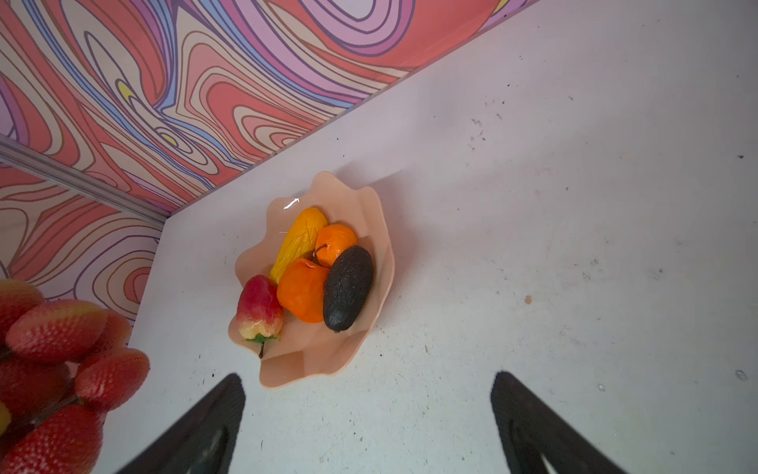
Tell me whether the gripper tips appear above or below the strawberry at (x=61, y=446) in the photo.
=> Above
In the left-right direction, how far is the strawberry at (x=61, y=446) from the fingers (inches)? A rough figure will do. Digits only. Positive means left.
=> +6
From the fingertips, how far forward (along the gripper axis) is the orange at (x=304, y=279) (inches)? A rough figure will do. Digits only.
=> 8
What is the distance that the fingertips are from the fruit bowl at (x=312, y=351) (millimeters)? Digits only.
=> 251
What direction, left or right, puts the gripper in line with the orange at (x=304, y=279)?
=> left
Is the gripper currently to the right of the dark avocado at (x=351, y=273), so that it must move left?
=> Yep
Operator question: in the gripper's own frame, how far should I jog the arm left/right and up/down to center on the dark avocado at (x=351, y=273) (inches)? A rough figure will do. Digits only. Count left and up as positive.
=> (+1, -3)
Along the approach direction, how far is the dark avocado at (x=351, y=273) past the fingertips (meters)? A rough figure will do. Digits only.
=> 0.18
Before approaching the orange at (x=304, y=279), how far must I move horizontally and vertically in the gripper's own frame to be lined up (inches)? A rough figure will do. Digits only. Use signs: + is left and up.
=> (+3, -4)
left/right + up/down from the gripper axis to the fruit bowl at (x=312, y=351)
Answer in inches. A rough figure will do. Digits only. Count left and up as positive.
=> (+2, -7)
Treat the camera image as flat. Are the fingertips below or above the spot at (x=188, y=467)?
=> Above
